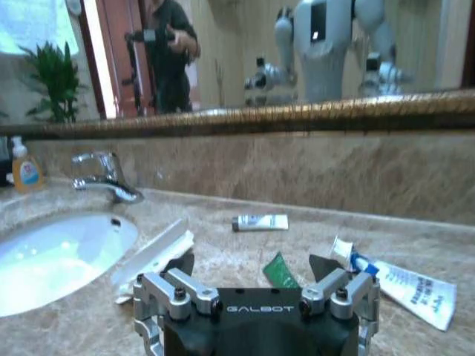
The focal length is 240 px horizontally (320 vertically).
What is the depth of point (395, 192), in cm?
44.2
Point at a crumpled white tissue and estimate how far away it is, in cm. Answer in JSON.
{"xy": [154, 256], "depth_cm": 42.0}
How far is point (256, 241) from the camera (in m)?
0.469
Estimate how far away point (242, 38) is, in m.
2.096
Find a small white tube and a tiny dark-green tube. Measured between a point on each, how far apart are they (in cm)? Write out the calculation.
Small white tube: pixel (259, 222), depth: about 49.8 cm
Tiny dark-green tube: pixel (280, 270), depth: about 36.4 cm
Gap across the image: about 4.4 cm
Depth gap = 49.8 - 36.4 = 13.4 cm
Distance = sqrt(gap across the image^2 + depth gap^2) = sqrt(4.4^2 + 13.4^2) = 14.1 cm
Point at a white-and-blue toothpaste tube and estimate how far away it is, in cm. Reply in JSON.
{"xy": [401, 280], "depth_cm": 32.2}
